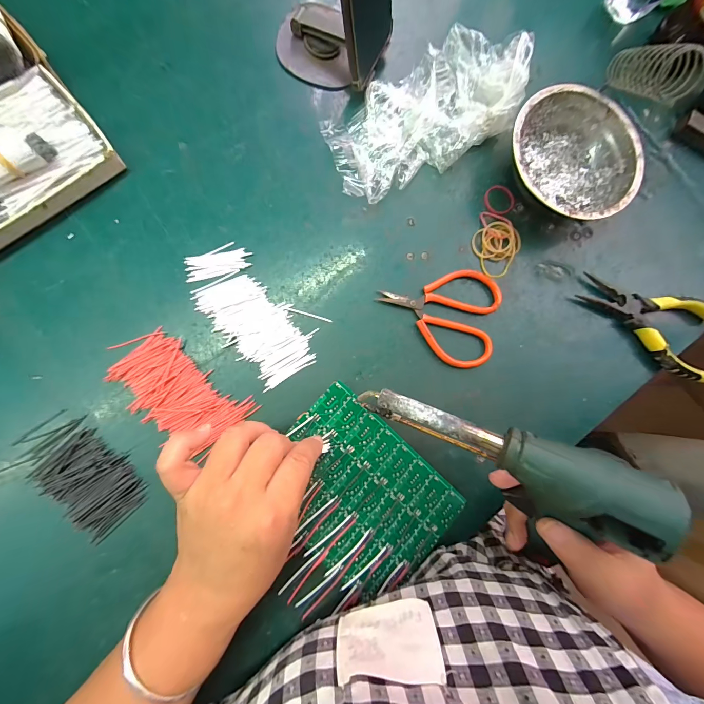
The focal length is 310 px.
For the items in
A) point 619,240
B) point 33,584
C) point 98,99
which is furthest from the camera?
point 619,240

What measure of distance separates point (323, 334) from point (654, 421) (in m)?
0.947

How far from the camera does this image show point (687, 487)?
78.3 centimetres

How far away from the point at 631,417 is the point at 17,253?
1200 millimetres

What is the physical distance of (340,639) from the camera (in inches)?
7.25

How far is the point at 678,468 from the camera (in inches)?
30.49

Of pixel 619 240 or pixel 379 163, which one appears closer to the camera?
pixel 379 163

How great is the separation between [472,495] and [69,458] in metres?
0.334

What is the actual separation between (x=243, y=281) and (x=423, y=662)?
11.18 inches

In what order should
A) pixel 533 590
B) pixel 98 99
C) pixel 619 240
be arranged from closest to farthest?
pixel 533 590
pixel 98 99
pixel 619 240

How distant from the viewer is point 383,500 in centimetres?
25.8

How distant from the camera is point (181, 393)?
252 mm

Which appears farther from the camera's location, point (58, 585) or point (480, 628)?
point (58, 585)

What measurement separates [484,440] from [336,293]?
6.71 inches

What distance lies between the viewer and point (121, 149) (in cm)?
26.5

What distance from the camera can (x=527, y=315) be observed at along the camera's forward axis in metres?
0.306

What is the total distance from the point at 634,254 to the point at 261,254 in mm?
378

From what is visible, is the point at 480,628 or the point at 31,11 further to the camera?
the point at 31,11

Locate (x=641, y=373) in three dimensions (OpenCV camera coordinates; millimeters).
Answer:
(288, 21, 309)

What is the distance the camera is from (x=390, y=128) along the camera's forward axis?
291 millimetres

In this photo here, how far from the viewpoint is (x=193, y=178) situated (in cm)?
27.3

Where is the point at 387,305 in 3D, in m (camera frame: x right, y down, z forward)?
(0.032, -0.043, 0.286)

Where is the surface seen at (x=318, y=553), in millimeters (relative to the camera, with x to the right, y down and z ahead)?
(-26, 160, 247)
